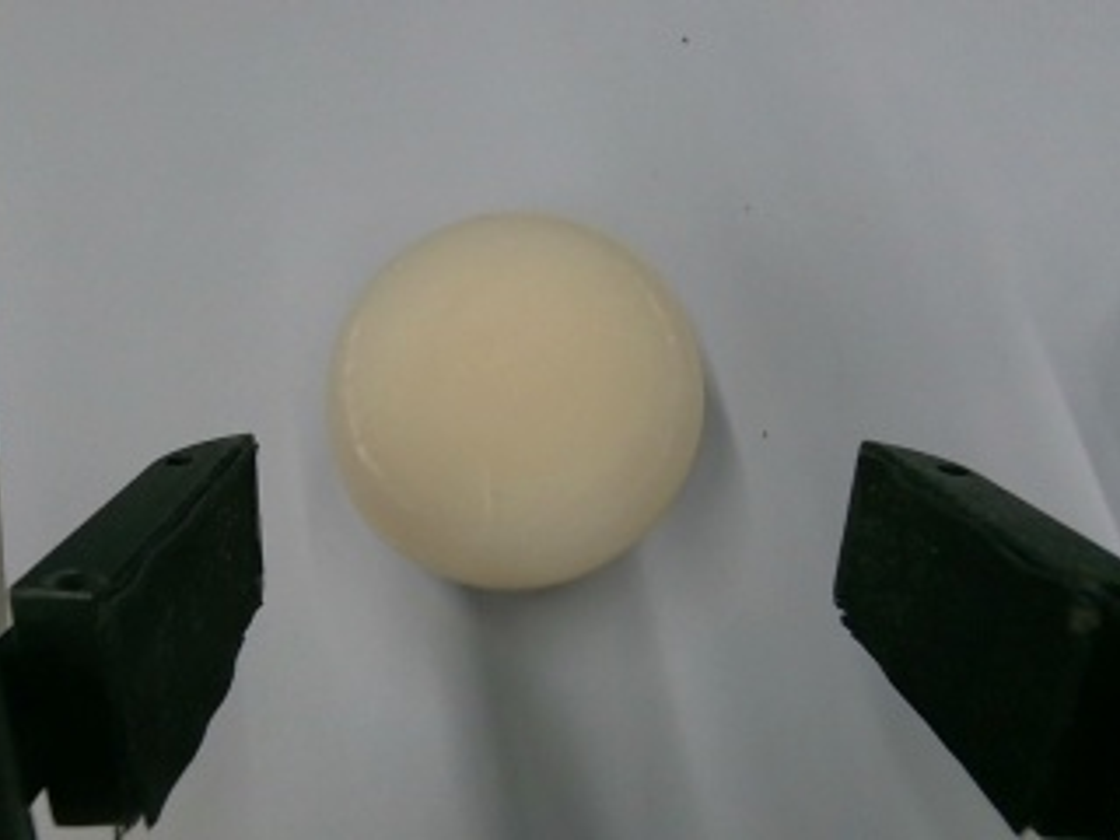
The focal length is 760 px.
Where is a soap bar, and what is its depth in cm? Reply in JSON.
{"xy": [516, 400], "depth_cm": 12.0}
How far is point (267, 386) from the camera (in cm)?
16.5
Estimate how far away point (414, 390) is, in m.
0.123
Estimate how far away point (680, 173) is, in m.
0.172
